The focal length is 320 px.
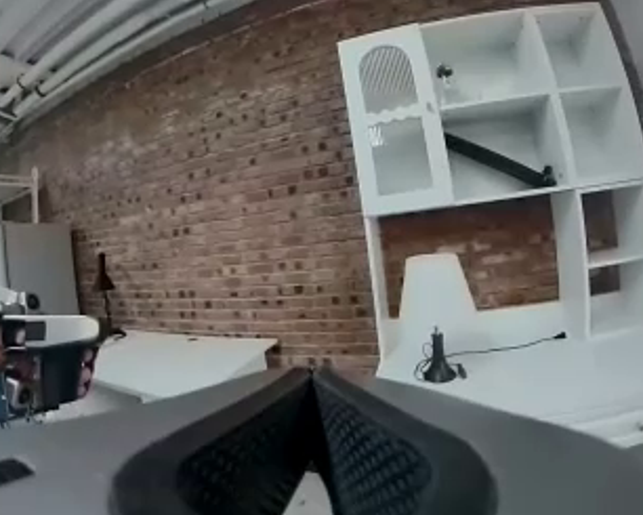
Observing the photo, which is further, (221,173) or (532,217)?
(221,173)

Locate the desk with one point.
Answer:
[620,377]

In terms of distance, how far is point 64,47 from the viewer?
133.6 centimetres

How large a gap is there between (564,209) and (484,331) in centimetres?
54.2

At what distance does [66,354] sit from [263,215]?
4.212ft

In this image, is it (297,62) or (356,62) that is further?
(297,62)

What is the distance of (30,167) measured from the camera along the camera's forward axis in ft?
7.242

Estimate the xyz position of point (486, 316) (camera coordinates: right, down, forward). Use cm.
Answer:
(65.1, 24.3, 118.9)

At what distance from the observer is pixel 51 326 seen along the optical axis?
24.5cm

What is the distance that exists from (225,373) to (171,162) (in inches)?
47.51

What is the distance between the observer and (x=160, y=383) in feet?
3.655

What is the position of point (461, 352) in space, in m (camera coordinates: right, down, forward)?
(0.484, 0.336, 1.056)

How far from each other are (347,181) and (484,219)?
0.606 metres

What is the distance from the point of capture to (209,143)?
1574 millimetres

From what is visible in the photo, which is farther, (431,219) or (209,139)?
(209,139)

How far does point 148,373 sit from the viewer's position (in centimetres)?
121.2

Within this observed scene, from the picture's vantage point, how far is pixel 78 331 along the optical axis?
25.6 cm

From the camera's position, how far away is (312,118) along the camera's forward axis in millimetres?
1393
